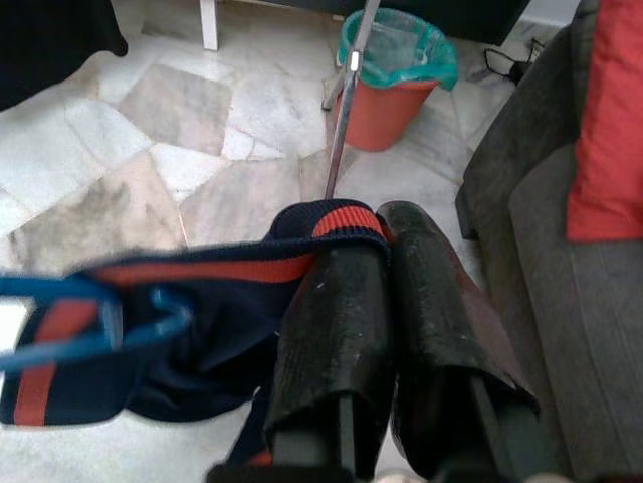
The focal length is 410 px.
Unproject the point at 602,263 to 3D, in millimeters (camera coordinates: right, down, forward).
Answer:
(384, 38, 551)

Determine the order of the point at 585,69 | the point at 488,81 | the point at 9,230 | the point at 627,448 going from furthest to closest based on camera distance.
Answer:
1. the point at 488,81
2. the point at 9,230
3. the point at 585,69
4. the point at 627,448

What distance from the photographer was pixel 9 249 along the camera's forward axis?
787mm

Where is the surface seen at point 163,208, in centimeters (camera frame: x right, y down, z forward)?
(-34.6, -5.8, 89.0)

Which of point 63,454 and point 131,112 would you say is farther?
point 131,112

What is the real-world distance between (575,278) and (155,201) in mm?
807

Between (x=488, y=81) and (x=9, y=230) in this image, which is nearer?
(x=9, y=230)

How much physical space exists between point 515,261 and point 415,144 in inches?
18.97

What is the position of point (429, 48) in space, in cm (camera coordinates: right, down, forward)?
(24.8, -42.6, 92.8)

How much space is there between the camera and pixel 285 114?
109.1 cm

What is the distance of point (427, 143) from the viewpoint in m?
1.131

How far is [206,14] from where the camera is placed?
1.058 m

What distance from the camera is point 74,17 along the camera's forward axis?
0.856 metres

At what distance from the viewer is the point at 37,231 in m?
0.814

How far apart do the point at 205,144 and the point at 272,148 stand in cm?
16.4

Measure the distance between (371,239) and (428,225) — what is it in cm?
1.9

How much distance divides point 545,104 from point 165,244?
77.6 cm

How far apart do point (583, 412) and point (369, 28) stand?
2.189ft

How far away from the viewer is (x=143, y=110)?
101.0cm

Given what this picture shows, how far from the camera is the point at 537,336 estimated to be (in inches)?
26.94

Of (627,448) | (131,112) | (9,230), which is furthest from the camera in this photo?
(131,112)

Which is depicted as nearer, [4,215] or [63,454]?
[63,454]

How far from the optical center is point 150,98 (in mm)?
1034
